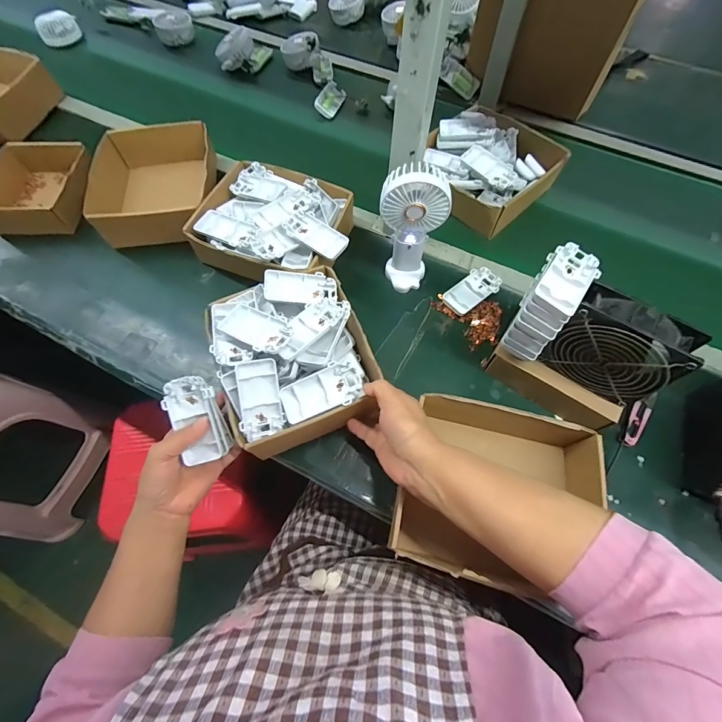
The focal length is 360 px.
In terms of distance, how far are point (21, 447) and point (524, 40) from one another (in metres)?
1.52

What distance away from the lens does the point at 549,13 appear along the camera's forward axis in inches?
25.96

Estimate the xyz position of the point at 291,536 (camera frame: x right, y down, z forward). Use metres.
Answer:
(-0.100, 0.251, 0.516)

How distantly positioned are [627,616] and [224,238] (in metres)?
0.59

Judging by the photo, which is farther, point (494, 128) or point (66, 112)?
point (66, 112)

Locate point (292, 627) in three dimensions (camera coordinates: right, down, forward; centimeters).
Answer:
(-5.2, 20.5, 27.7)

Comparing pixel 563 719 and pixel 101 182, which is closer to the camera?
pixel 563 719

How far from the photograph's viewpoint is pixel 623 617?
0.809 feet

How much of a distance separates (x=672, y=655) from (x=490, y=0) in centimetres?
97.4

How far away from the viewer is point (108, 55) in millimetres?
951

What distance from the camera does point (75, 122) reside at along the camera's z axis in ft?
2.58

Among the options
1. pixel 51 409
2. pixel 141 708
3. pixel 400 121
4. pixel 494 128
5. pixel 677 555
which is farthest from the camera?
pixel 51 409

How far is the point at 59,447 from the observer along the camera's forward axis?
1007 millimetres

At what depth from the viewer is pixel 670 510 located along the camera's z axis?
17.33 inches

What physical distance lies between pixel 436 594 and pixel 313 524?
20.1 cm

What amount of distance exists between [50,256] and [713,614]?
0.92m

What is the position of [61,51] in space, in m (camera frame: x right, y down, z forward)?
(-0.755, -0.782, 0.909)

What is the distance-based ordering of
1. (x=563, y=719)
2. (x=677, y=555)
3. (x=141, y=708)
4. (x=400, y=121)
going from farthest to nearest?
(x=400, y=121) → (x=677, y=555) → (x=141, y=708) → (x=563, y=719)

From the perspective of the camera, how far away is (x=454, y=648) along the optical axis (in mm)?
253

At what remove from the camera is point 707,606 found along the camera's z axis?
234 millimetres

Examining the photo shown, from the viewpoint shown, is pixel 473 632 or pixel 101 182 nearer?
pixel 473 632

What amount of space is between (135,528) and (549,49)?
3.376ft

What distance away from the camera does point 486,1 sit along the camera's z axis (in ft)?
2.25
